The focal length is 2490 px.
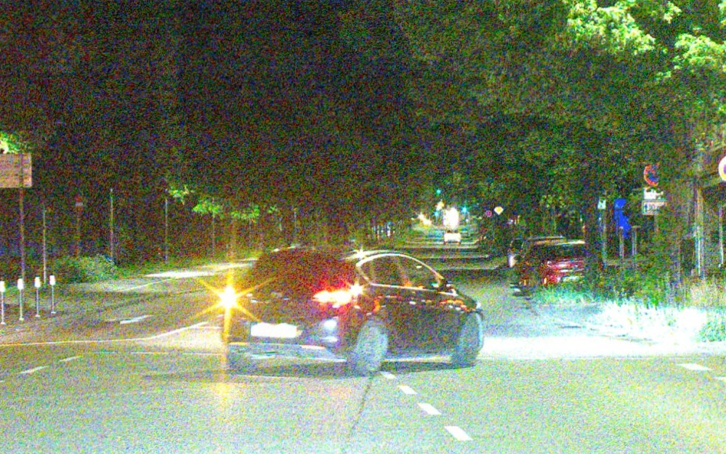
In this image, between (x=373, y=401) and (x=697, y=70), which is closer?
(x=373, y=401)

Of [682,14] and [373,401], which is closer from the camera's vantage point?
[373,401]

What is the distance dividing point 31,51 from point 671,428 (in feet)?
143

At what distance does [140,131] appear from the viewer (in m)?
69.5

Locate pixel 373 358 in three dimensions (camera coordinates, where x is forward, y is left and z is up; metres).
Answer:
(27.69, -0.11, -1.45)

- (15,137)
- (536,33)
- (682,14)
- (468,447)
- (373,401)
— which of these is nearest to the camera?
(468,447)

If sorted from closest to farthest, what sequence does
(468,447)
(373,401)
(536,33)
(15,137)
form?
(468,447) → (373,401) → (536,33) → (15,137)

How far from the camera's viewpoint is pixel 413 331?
2855 cm

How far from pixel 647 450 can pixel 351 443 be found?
2199 millimetres

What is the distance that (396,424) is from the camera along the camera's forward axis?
68.0 feet

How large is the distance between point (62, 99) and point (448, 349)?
3975 centimetres

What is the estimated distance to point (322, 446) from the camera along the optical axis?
1824 centimetres

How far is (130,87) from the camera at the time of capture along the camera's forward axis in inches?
2696

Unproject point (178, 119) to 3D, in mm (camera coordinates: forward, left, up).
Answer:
(70369, 5218, 3018)

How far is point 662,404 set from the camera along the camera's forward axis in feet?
77.0

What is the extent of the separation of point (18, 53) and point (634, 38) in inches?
1066

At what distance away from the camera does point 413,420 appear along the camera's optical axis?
21.1 m

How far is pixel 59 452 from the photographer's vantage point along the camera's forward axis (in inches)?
686

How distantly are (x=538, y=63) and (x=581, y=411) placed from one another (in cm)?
1883

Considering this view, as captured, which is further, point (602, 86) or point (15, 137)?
point (15, 137)

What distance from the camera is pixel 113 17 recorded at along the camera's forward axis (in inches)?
2652

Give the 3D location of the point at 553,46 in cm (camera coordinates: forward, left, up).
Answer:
(4046, -309, 292)

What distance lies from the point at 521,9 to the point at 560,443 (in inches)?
962
